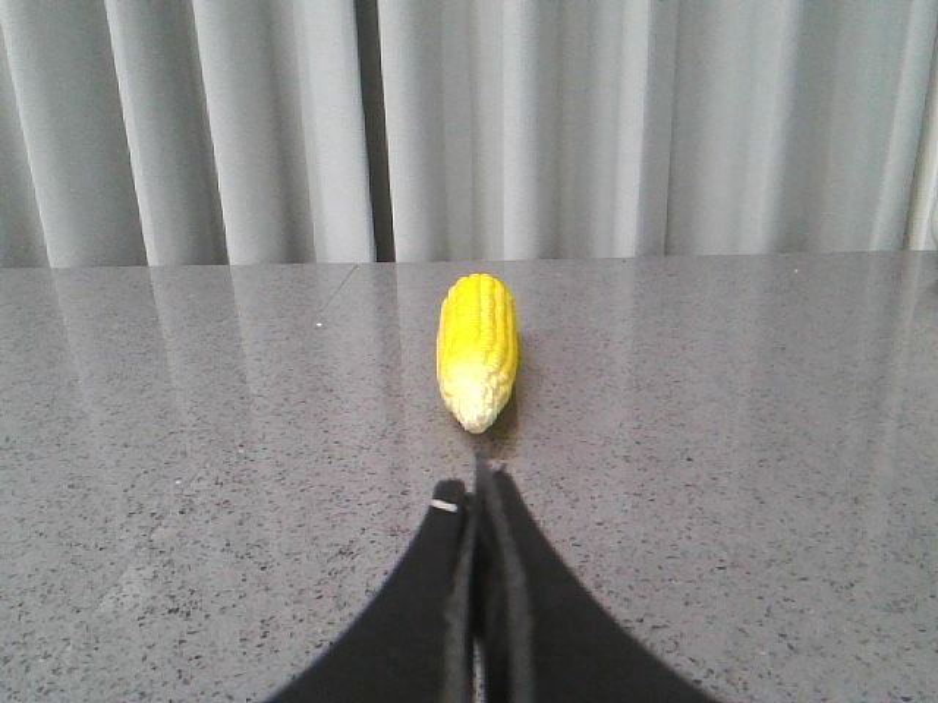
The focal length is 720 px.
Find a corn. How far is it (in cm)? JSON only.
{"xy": [479, 350], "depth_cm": 38.2}
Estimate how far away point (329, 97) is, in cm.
71.2
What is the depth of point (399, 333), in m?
0.536
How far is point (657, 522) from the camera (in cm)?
30.0
